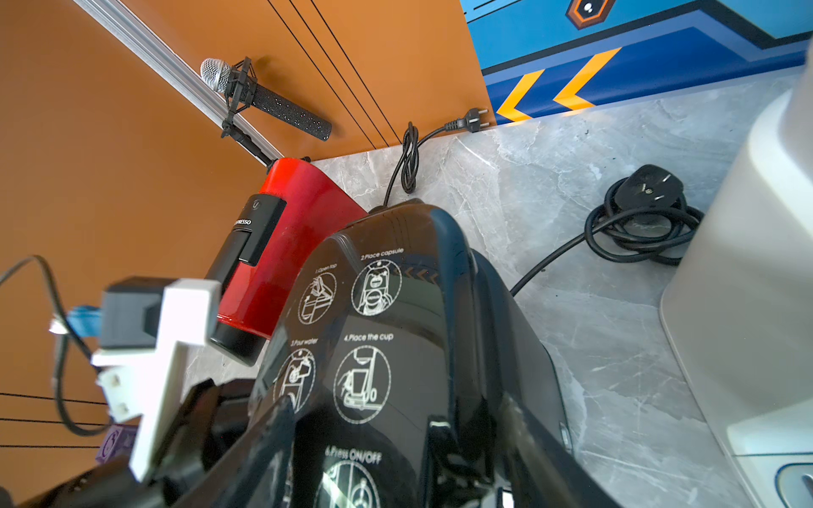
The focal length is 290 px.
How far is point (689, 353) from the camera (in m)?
0.210
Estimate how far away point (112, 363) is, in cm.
14.3
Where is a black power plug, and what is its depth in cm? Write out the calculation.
Position in the image: (653, 187)
Edge pixels: (646, 164), (649, 206)
Size in the image = sqrt((649 - 646)**2 + (206 - 164)**2) = 42 px
Physical size ~ 3.9 cm
Distance = focal length * physical size / size in the image = 290 * 3.9 / 42 = 26.9 cm
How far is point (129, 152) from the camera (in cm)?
58.7
